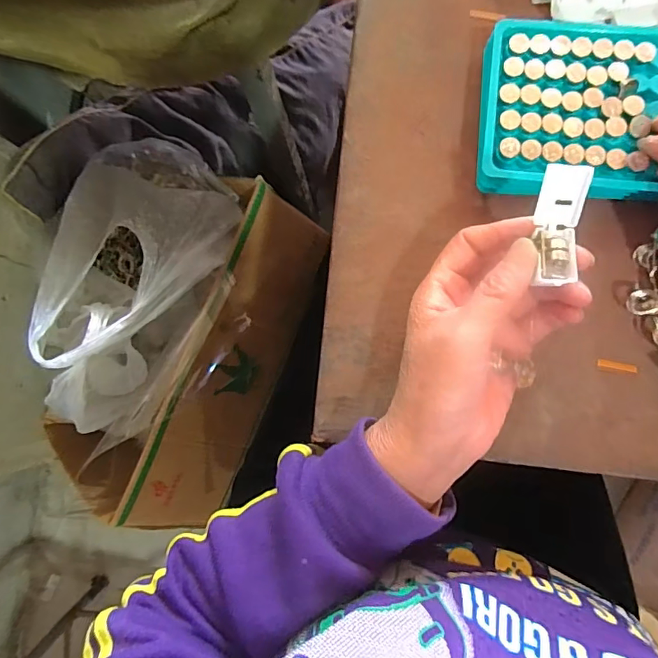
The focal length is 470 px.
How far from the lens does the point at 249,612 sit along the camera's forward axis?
246 mm

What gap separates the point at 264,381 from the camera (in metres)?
0.617

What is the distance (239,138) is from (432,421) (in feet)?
2.117

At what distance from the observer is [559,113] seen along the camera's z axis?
26.3cm

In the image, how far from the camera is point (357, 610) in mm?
227

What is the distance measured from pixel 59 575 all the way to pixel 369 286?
110.1cm

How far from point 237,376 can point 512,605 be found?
0.388 meters

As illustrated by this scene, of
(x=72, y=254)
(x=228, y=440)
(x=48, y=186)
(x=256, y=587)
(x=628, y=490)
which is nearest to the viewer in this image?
(x=256, y=587)

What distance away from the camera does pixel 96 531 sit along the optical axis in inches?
41.57

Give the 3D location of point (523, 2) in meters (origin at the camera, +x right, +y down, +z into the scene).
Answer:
(0.123, -0.207, 0.298)

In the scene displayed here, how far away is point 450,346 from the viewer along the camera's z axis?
218mm

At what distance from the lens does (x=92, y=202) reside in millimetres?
473

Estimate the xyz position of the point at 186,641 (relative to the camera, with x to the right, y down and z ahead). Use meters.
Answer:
(-0.075, 0.165, 0.249)

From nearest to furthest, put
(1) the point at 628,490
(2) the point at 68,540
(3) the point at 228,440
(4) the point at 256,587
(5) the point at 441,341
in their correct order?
(5) the point at 441,341 → (4) the point at 256,587 → (3) the point at 228,440 → (1) the point at 628,490 → (2) the point at 68,540

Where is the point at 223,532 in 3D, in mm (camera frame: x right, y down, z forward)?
(-62, 120, 277)

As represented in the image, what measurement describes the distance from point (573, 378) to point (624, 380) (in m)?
0.028

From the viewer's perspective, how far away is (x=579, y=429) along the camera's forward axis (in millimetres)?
271

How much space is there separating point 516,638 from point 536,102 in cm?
28.4

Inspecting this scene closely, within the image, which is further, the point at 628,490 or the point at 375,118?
the point at 628,490

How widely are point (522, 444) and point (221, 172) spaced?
64.5cm

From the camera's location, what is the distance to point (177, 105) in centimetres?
71.4

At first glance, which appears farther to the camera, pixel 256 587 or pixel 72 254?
pixel 72 254

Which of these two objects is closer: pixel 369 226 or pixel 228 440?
pixel 369 226
